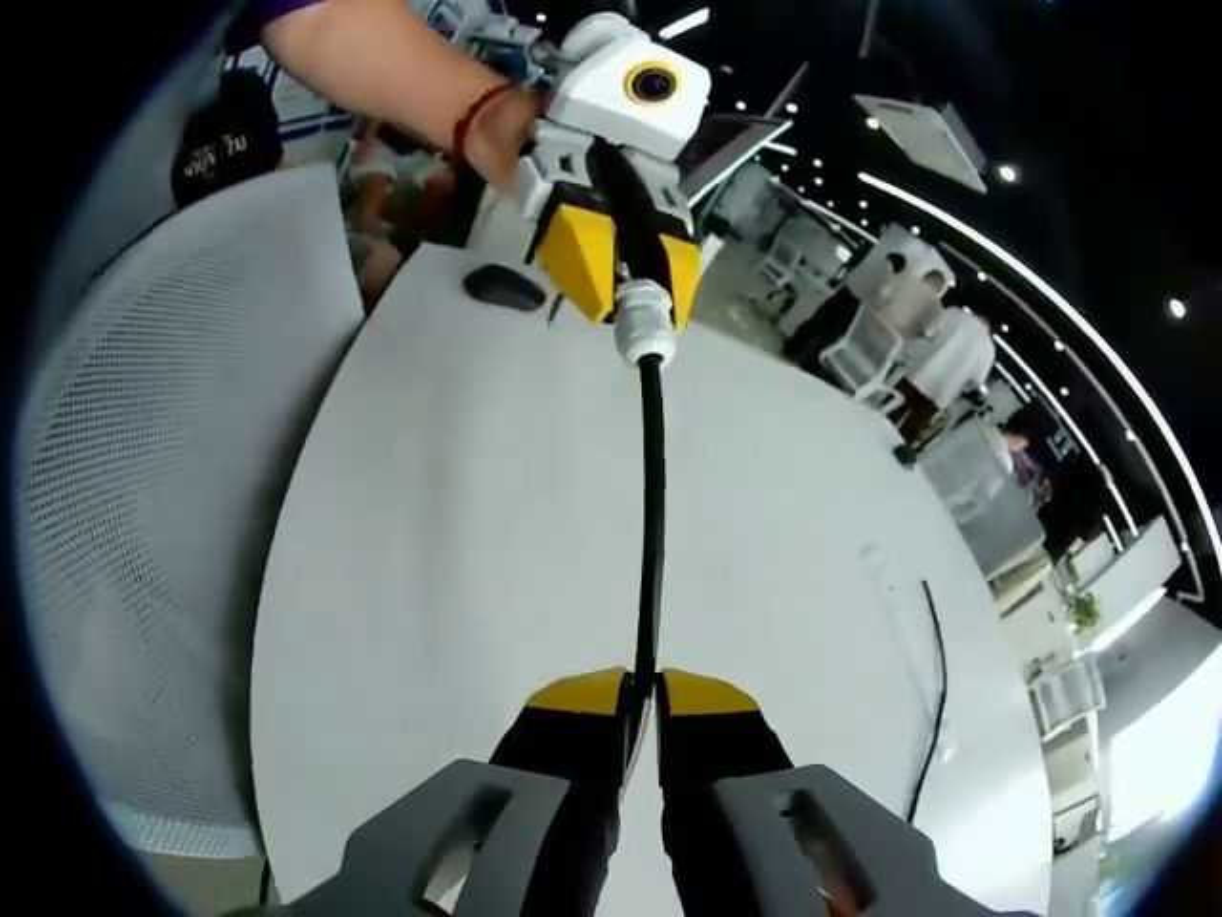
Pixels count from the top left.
Input: Find the gland. Give the pixel, then the depth in mm.
Output: <642, 327>, 118 mm
